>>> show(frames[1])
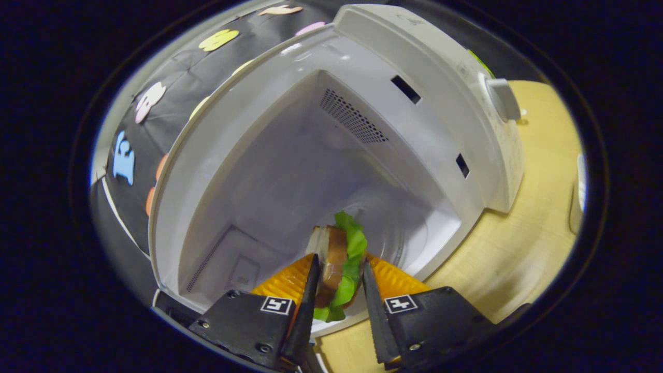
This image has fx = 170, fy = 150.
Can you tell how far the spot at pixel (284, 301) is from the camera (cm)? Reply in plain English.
Its depth is about 5.9cm.
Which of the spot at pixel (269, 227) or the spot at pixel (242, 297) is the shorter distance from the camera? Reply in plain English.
The spot at pixel (242, 297) is the nearer one.
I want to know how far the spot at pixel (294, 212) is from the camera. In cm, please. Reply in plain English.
The spot at pixel (294, 212) sits about 29.9cm away.
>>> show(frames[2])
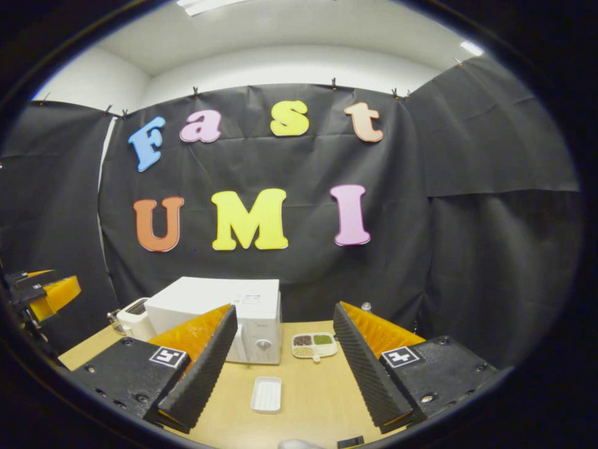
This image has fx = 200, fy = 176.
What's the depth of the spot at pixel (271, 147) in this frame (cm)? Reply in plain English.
The depth is 89.1cm.
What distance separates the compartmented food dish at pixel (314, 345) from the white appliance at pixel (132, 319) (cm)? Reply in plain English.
That's roughly 62.5cm.
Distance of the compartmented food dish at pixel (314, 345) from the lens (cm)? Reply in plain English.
60.3cm from the camera.
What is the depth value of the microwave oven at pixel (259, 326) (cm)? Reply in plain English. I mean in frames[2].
The camera is 45.4cm from the microwave oven at pixel (259, 326).
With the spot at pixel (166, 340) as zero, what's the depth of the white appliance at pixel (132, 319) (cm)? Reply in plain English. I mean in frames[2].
29.6cm, approximately.
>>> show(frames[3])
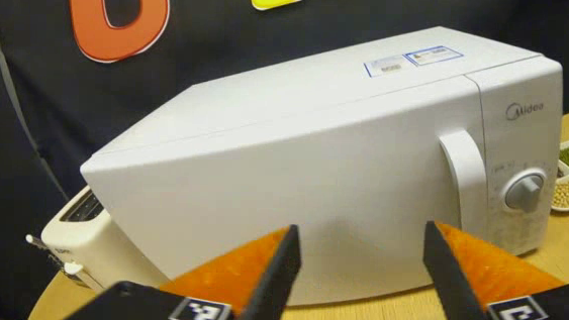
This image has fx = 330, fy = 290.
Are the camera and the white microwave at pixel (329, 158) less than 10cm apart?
nope
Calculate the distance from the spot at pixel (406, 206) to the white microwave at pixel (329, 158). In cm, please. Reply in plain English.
Close to 7.3cm.
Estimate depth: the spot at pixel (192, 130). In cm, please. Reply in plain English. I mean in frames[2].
Estimated at 82.7cm.
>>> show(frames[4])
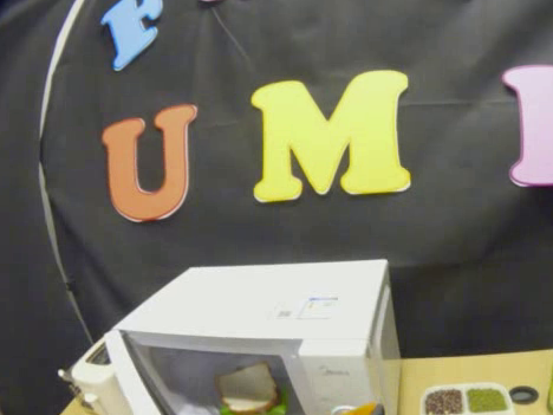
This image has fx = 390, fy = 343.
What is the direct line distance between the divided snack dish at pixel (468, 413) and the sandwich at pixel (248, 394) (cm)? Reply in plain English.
My estimate is 38.2cm.
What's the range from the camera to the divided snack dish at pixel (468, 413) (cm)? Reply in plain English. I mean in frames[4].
47.3cm.
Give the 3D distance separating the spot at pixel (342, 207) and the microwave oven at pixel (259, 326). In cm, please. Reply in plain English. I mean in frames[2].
Around 66.2cm.
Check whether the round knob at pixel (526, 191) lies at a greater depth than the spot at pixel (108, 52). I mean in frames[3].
nope
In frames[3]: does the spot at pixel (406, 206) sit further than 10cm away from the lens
yep
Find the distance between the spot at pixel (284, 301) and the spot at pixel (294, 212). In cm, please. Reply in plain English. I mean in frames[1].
I'd say 24.5cm.
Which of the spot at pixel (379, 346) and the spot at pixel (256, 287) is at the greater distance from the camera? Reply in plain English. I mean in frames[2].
The more distant is the spot at pixel (256, 287).
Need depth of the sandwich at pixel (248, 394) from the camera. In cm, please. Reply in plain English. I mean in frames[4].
Depth: 59.2cm.
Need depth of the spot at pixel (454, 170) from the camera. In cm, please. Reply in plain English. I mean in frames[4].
Close to 71.8cm.
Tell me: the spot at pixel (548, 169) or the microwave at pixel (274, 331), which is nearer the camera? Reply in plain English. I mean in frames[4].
The microwave at pixel (274, 331) sits closer.
